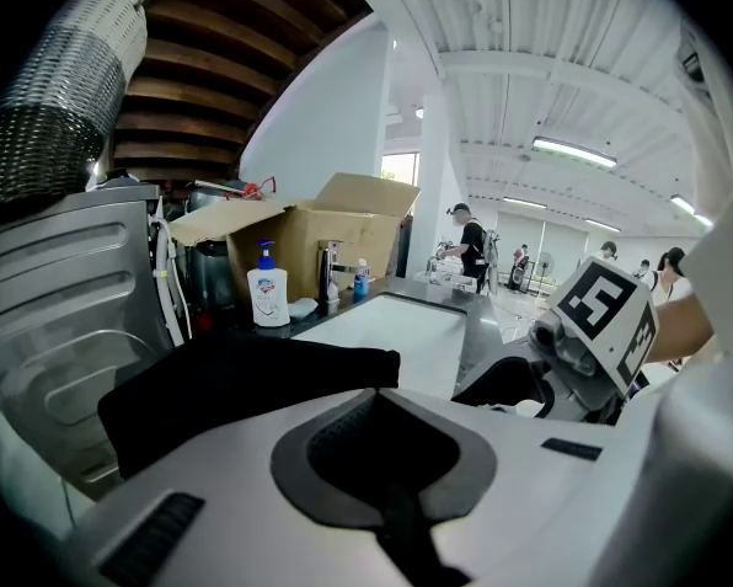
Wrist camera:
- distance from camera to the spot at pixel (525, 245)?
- roughly 371.6 cm
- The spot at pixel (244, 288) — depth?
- roughly 67.7 cm
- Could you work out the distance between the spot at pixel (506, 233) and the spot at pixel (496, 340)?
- roughly 528.8 cm
